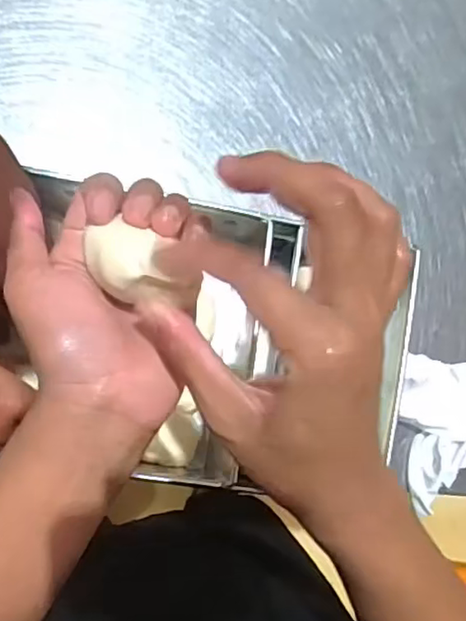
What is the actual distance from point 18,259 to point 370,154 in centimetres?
42.5

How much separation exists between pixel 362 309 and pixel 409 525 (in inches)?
4.38

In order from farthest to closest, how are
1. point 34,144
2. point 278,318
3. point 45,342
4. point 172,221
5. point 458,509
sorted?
point 458,509 > point 34,144 > point 172,221 > point 45,342 > point 278,318

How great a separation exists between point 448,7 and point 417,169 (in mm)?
161

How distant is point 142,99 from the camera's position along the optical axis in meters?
0.586

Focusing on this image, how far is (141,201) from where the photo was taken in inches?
11.79

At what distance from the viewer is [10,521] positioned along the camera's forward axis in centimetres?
25.6

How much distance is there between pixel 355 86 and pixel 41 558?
0.525m

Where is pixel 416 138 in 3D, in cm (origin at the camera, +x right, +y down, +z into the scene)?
(17.1, -15.5, 63.4)

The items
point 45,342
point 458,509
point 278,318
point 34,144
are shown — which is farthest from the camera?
point 458,509

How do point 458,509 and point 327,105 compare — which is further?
point 458,509

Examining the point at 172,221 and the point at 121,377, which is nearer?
the point at 121,377

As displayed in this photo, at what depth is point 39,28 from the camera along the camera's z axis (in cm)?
56.6

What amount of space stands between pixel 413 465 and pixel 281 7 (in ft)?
1.450

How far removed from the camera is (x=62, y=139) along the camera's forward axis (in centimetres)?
55.6

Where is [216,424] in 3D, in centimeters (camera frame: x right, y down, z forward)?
(-0.8, 5.0, 25.4)

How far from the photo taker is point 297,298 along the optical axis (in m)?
0.236

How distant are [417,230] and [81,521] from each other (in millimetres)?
460

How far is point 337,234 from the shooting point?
23.8 centimetres

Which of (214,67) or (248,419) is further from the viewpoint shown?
(214,67)

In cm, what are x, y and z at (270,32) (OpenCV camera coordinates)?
(3.1, -24.6, 62.1)

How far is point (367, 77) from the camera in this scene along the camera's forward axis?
633 millimetres

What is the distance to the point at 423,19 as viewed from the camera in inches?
25.87
